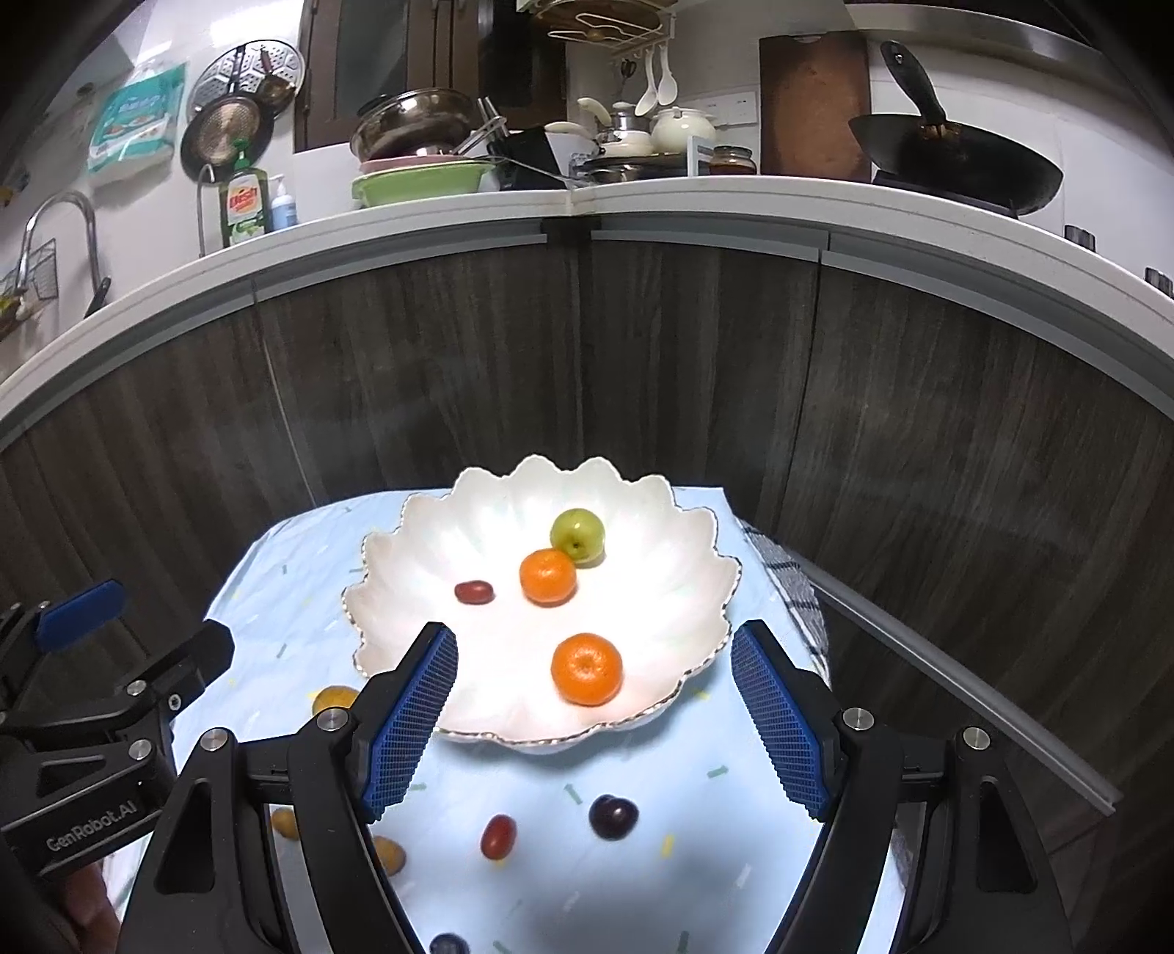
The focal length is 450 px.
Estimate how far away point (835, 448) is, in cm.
38.1
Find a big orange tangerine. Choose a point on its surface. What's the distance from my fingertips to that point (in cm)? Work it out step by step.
Where the fingertips would meet: pixel (596, 628), depth ≈ 12.9 cm
Big orange tangerine: pixel (585, 667), depth ≈ 26.9 cm
Forward = object depth - fingertip depth = 26.9 - 12.9 = 14.0 cm
Right of the fingertips ≈ -0.6 cm
Down from the fingertips ≈ 6.5 cm
Total distance = √(forward² + right² + down²) = √(14.0² + (-0.6)² + 6.5²) = 15.4 cm
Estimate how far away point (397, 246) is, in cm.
44.2
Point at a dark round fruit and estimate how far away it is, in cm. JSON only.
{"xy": [613, 816], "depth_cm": 20.2}
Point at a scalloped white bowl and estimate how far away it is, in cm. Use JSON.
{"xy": [658, 594], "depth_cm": 35.5}
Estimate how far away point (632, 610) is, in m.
0.350
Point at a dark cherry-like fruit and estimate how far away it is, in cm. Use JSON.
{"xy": [499, 836], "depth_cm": 19.9}
